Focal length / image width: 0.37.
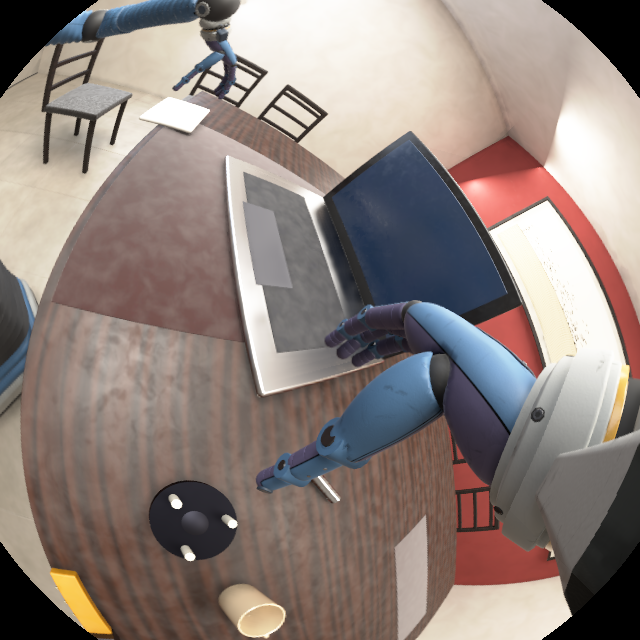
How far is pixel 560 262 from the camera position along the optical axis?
5.011 feet

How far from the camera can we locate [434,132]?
2.239m

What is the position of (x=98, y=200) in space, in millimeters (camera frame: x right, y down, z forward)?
(-464, -250, 286)

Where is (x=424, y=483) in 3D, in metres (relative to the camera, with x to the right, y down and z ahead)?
(0.422, 0.661, 0.721)

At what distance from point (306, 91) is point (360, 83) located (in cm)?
63.0

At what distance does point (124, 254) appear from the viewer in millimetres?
318

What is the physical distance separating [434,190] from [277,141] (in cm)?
83.4

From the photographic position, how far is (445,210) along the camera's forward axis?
0.584 m

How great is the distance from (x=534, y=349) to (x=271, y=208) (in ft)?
9.103

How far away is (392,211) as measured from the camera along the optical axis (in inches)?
27.84

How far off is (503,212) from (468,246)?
2.817 metres

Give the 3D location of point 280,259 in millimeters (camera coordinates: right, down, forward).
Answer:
(-101, -155, 582)

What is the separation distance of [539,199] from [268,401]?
3.620 meters

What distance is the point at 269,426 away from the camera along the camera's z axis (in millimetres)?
418

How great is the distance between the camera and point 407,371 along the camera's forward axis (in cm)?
8.2

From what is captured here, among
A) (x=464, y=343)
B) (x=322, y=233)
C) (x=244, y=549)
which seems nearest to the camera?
(x=464, y=343)

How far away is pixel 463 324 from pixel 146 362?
0.408 meters

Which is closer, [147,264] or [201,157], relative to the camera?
[147,264]

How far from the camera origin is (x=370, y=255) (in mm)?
772

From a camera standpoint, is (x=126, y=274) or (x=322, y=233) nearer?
(x=126, y=274)

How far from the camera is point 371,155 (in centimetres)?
266.3

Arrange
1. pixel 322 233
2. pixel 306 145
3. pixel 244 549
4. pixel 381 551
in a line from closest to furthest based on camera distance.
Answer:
pixel 244 549
pixel 381 551
pixel 322 233
pixel 306 145

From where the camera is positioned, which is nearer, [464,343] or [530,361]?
[464,343]
